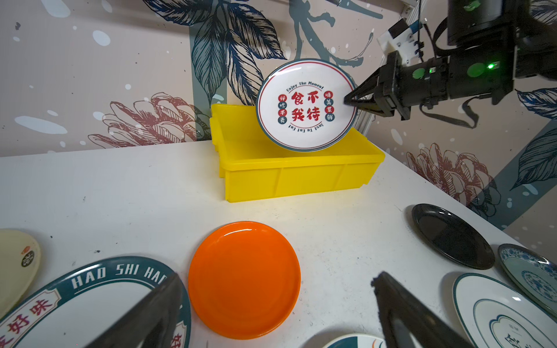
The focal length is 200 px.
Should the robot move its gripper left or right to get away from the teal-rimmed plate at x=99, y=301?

Right

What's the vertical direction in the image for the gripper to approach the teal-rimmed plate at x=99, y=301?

Down

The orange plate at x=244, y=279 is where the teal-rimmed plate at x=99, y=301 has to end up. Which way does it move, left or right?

Right

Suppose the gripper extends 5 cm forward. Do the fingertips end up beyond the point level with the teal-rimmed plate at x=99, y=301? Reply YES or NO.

NO

